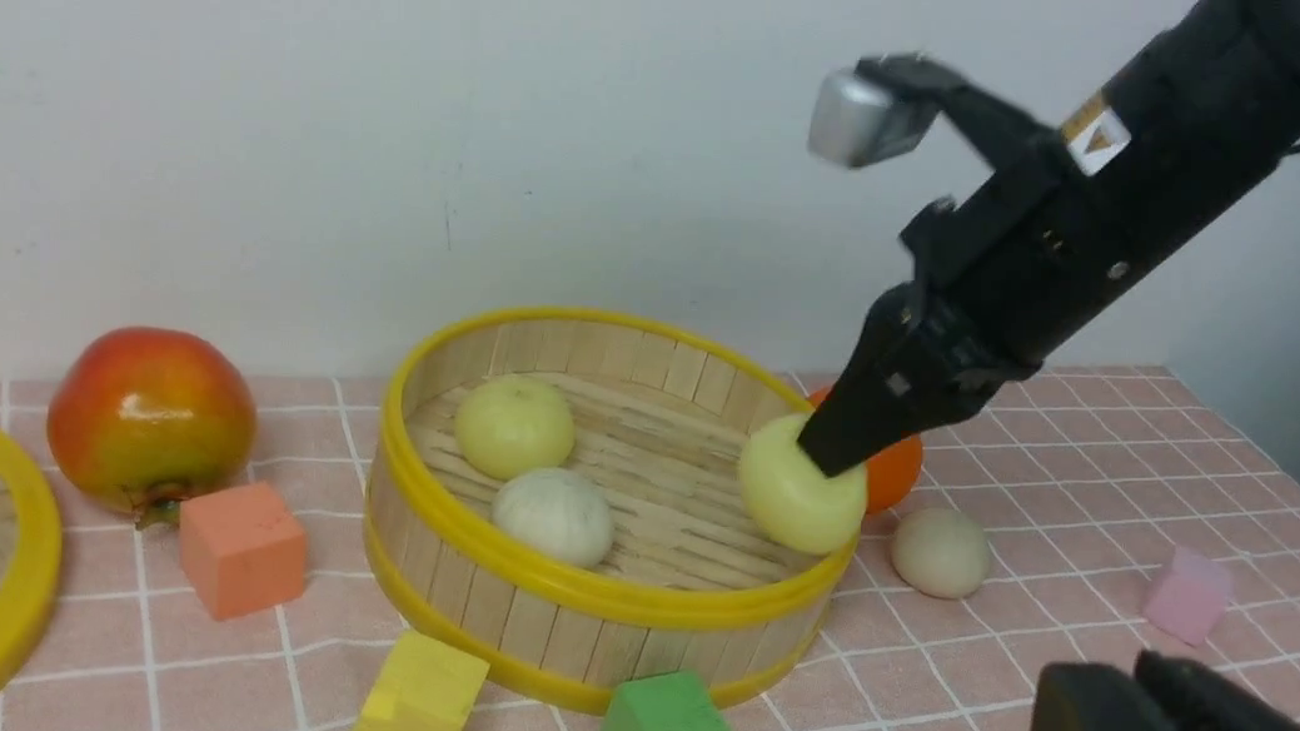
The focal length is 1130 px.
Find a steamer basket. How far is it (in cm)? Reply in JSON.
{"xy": [700, 598], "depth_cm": 44.0}
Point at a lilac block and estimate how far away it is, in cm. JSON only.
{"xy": [1189, 592], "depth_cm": 60.7}
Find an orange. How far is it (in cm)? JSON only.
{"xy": [895, 471], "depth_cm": 60.4}
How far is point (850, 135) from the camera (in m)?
0.38
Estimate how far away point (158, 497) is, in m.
0.45
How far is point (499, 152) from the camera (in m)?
0.55
